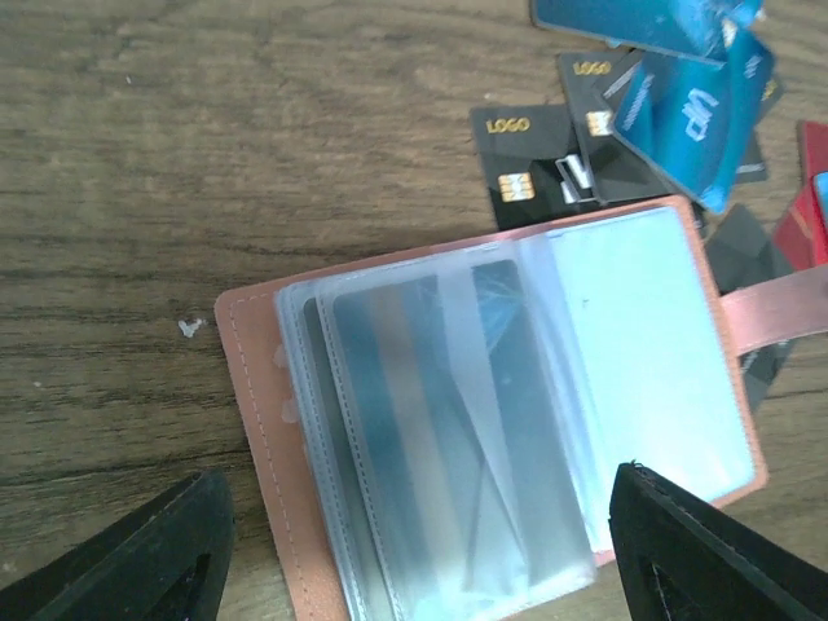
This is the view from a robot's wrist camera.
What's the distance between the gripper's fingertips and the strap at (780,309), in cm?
From the end effector fingertips to the strap at (780,309) it is 14.9 centimetres.
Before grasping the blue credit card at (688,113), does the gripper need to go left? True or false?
false
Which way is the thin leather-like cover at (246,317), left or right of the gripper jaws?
Relative to the end effector, the thin leather-like cover at (246,317) falls on the left.
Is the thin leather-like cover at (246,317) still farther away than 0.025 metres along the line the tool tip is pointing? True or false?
true
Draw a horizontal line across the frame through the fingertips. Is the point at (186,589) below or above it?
The point at (186,589) appears below the fingertips in the frame.
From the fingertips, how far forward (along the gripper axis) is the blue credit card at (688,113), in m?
Projected onto the approach axis, the distance from the fingertips to the blue credit card at (688,113) comes to 0.128 metres.
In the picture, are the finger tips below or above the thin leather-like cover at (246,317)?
The finger tips appear below the thin leather-like cover at (246,317) in the picture.
